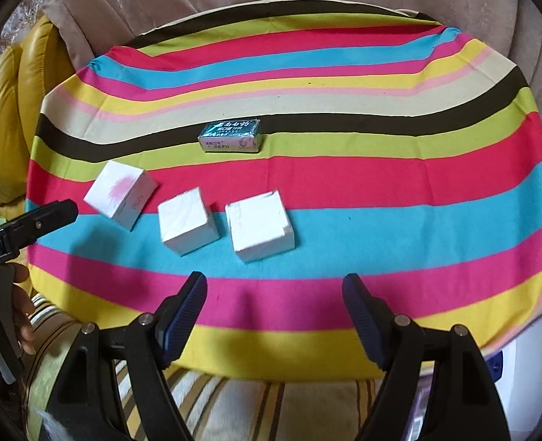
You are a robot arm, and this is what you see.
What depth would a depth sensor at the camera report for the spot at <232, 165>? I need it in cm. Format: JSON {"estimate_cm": 23.8}
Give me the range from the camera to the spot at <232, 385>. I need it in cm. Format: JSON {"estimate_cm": 12.6}
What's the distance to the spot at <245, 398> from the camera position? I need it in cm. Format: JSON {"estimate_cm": 11.2}
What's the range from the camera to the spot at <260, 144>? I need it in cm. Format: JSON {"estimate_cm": 24.8}
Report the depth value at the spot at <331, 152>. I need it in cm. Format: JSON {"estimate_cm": 22.9}
